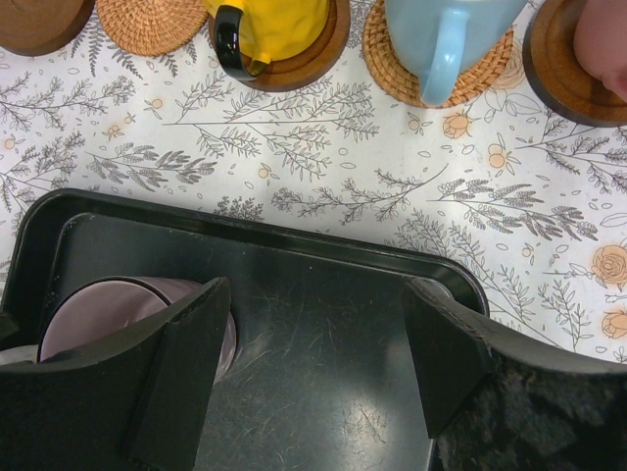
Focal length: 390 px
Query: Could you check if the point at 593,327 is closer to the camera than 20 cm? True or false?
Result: false
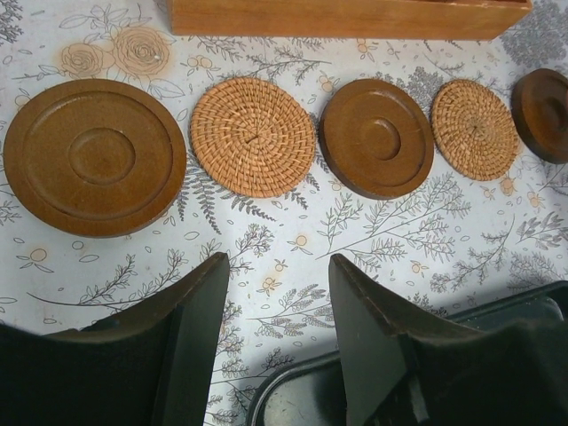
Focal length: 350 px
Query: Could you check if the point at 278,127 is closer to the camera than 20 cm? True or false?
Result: false
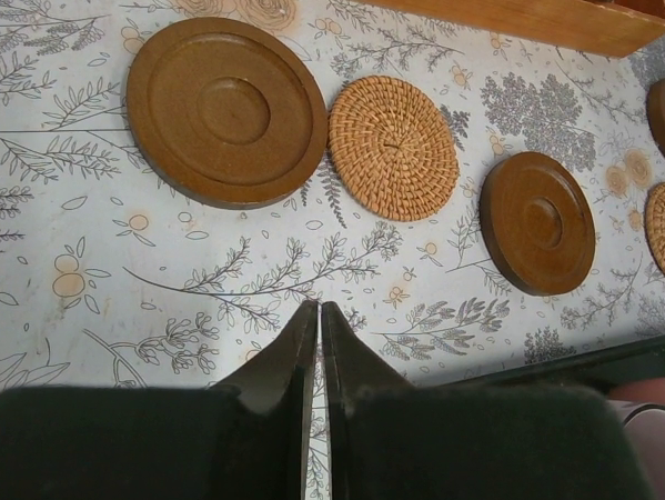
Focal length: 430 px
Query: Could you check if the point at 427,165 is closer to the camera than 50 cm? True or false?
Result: true
